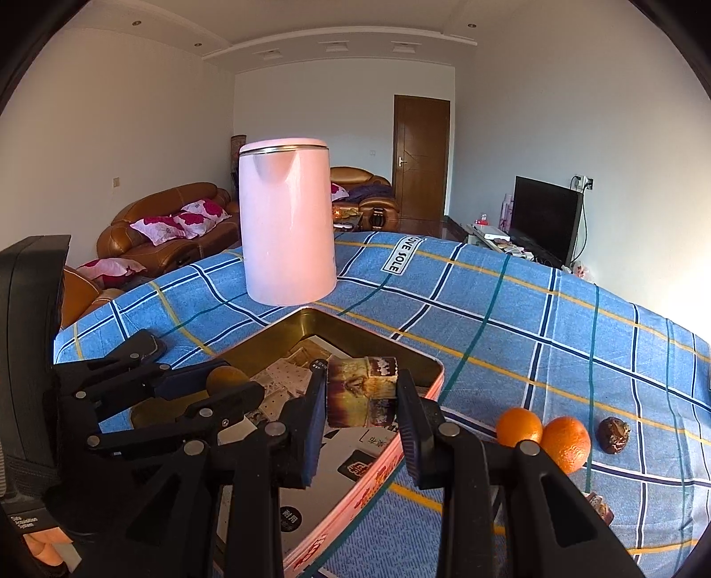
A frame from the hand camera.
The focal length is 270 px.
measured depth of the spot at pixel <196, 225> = 2.12m
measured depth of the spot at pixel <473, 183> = 3.01m
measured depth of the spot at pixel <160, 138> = 2.05m
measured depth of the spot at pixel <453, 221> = 3.89m
